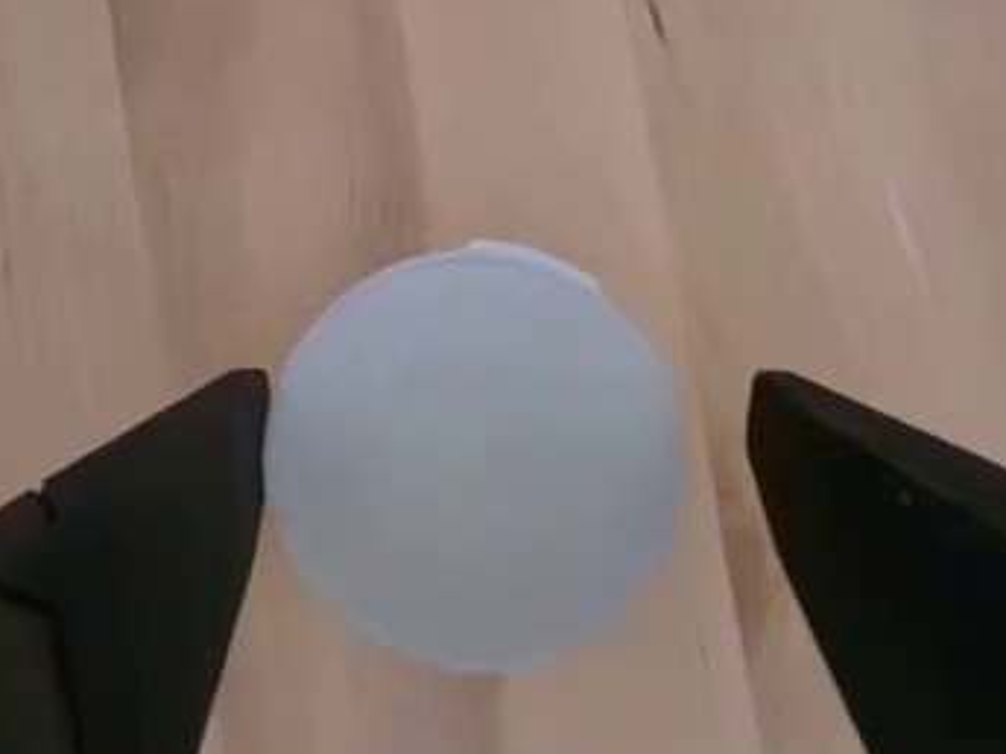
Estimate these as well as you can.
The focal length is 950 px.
- the white cap est. width: 0.044 m
